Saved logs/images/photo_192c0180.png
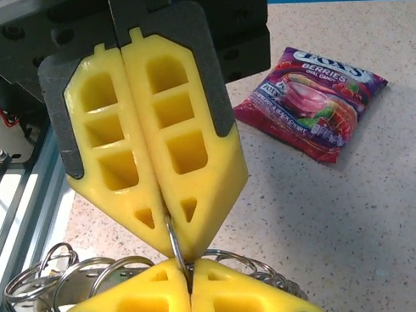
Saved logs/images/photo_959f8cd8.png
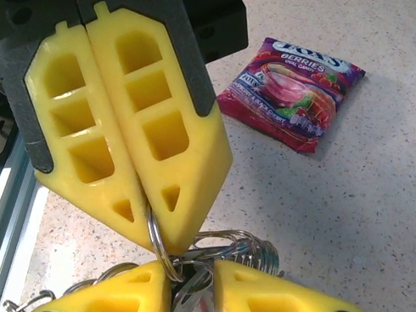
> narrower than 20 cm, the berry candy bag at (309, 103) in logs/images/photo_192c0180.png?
yes
